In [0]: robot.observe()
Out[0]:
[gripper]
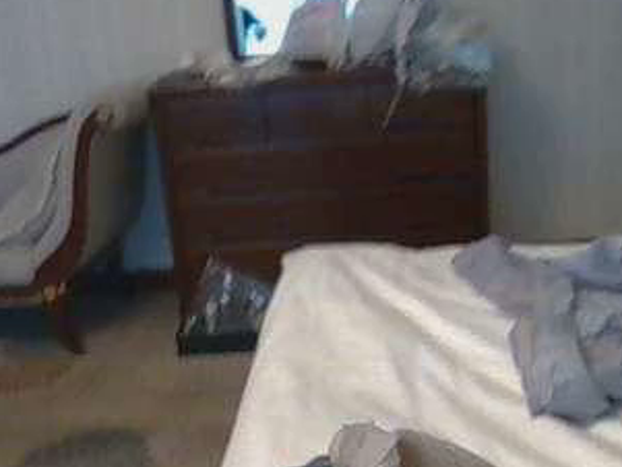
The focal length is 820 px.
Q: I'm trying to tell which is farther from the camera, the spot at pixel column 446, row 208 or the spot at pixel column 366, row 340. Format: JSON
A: {"answer": "spot at pixel column 446, row 208"}
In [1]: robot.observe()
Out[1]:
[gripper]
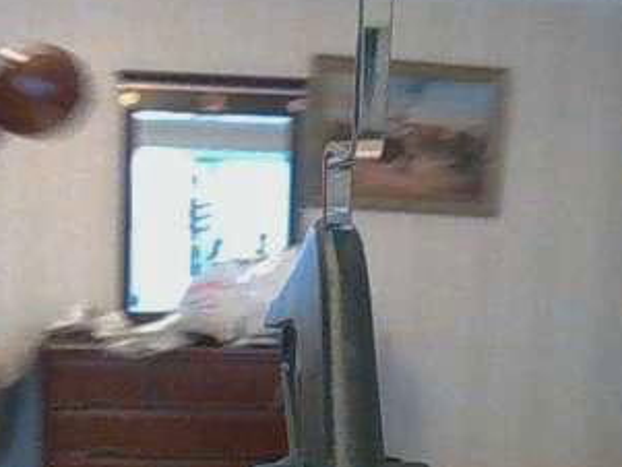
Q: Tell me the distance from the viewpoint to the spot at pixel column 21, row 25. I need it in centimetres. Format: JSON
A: {"answer_cm": 321}
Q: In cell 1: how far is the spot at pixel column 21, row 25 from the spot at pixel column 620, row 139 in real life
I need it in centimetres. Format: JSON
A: {"answer_cm": 249}
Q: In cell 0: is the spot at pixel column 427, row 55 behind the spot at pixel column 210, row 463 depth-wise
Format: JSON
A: {"answer": true}
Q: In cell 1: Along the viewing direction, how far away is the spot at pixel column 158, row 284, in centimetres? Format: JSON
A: {"answer_cm": 325}
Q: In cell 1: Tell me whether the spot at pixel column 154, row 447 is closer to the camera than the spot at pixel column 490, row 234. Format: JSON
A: {"answer": true}
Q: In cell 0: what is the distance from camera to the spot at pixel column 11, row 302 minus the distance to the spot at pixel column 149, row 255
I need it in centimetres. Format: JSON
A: {"answer_cm": -73}
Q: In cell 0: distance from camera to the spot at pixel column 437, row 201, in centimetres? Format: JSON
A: {"answer_cm": 290}
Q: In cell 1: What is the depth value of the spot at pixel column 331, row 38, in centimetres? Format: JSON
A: {"answer_cm": 336}
